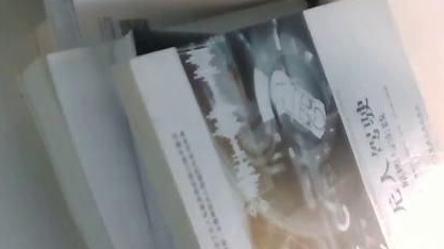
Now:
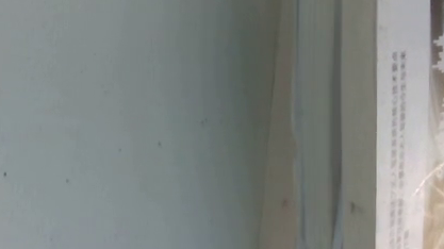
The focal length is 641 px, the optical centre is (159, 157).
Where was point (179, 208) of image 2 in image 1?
out of view
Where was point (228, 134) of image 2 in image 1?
[73, 245]
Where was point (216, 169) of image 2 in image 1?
out of view
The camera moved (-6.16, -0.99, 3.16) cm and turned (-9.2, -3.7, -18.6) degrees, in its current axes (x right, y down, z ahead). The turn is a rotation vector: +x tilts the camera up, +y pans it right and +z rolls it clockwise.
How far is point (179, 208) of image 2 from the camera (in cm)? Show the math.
Match in image 1: out of view, so can't triangulate
Estimated depth ≈ 30.0 cm
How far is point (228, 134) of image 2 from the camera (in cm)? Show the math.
Match in image 1: (73, 245)
Lens distortion: small
Without the rotation = (73, 245) rotated by (9.2, 3.7, 18.6) degrees = (108, 118)
Disparity in x = 108 − 228 = -120 px
Pixels from centre = 108 − 159 = -51 px
Depth = (focal length × move right − pixels from centre × move ahead) ÷ disparity = (641 × (-6.16) − (-51) × 3.16) ÷ (-120) = (-3948.56 − (-161.16)) ÷ (-120) = -3787.4 ÷ (-120) = 31.6 cm
